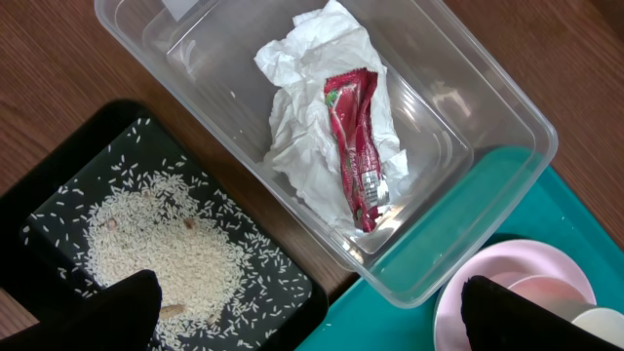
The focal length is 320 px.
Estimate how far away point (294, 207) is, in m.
0.280
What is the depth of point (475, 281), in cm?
9.0
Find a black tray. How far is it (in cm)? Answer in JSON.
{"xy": [72, 175], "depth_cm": 29.8}
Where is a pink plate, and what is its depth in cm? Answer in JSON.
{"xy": [523, 256], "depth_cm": 34.3}
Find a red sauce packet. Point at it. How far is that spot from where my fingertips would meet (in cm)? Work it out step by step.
Where the fingertips would meet: pixel (310, 288), depth ≈ 9.5 cm
Red sauce packet: pixel (349, 88), depth ≈ 27.3 cm
Forward = object depth - fingertip depth = 27.3 - 9.5 = 17.8 cm
Right of the fingertips ≈ 3.2 cm
Down from the fingertips ≈ -11.0 cm
Total distance = √(forward² + right² + down²) = √(17.8² + 3.2² + (-11.0)²) = 21.2 cm
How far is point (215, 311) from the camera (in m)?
0.314
